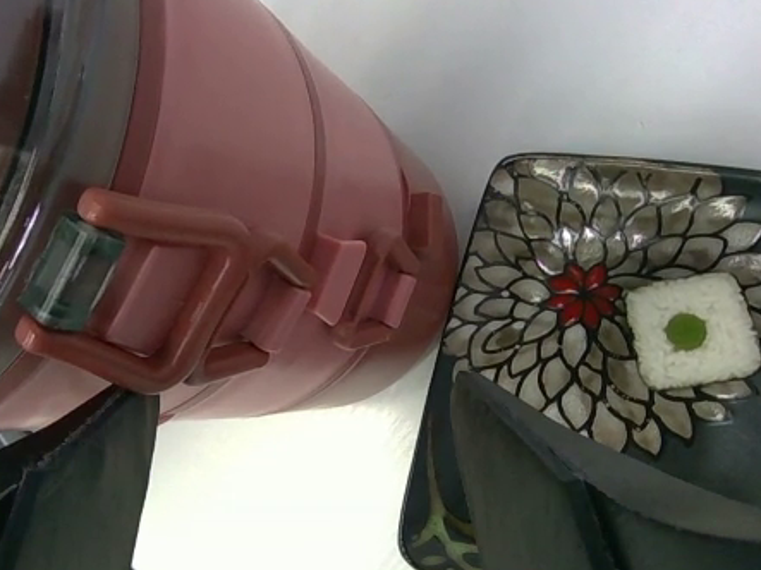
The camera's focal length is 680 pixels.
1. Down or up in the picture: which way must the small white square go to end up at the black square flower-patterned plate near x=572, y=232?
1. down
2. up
2
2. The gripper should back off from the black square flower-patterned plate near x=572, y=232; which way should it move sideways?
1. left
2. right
1
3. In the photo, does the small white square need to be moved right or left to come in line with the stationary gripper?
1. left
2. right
1
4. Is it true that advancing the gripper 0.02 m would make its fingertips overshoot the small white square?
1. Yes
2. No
2
